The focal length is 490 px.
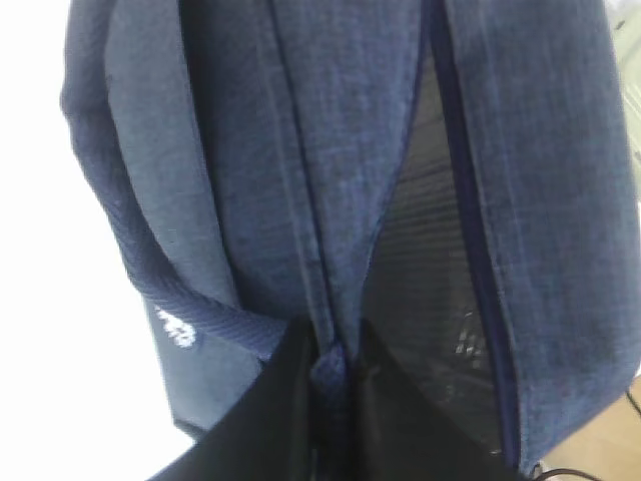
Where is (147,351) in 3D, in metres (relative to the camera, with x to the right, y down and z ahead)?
(-0.101, 0.074, 0.291)

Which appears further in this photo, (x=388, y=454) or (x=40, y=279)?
(x=40, y=279)

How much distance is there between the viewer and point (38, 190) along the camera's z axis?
0.916 ft

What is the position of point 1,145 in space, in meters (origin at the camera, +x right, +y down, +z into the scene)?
(-0.177, -0.043, 0.275)

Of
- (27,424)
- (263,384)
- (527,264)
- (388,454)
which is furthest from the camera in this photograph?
(27,424)

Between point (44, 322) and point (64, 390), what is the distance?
0.040 m

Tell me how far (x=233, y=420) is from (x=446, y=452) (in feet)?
0.104

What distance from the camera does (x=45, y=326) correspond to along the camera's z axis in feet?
0.911

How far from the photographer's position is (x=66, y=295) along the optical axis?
0.281 metres

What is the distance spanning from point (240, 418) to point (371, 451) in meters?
0.021

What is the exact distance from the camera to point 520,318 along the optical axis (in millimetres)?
117

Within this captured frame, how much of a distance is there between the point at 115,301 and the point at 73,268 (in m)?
0.030

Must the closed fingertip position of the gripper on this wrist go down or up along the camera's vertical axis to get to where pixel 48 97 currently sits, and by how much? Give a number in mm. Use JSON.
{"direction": "up", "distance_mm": 104}

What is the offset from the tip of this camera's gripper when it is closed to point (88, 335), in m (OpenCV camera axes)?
(-0.134, 0.031, 0.162)

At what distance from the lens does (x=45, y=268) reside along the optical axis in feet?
0.914

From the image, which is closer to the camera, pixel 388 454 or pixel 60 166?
pixel 388 454

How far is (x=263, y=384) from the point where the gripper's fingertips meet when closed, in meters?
0.037

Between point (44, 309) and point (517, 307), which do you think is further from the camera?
point (44, 309)

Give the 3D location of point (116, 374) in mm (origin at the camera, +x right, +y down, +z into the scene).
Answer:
(-117, 86, 285)

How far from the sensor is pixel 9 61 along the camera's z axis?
0.278 m

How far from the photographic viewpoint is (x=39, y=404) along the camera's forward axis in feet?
0.903

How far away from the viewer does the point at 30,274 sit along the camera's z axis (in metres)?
0.277

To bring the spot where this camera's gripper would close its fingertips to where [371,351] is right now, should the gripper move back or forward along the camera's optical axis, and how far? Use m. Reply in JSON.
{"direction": "back", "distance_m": 0.022}

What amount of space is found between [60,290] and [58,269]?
0.039ft

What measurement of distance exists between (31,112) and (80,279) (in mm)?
97

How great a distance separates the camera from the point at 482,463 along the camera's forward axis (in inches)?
2.52

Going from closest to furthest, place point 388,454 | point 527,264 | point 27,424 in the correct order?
point 388,454
point 527,264
point 27,424
